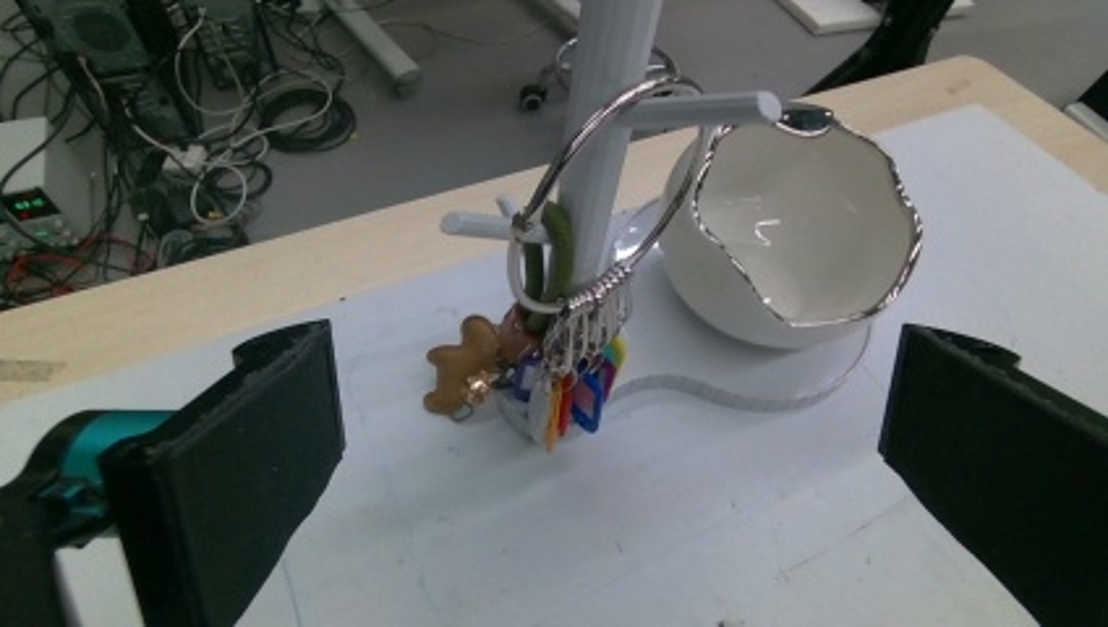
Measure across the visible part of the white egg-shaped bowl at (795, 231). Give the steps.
Real size ≈ 13.1 cm
Edges: (743, 339), (849, 132)
Size in pixels = √((849 - 743)² + (339 - 132)²) = 233 px
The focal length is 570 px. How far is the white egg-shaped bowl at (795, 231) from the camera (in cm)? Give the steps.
Distance from the camera = focal length · real size / size in pixels = 570 · 13.1 / 233 = 32.0 cm
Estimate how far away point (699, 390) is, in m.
0.322
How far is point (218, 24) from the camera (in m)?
1.300
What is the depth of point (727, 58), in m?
1.695
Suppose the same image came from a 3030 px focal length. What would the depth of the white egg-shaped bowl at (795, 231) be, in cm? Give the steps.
Distance from the camera = focal length · real size / size in pixels = 3030 · 13.1 / 233 = 170.4 cm
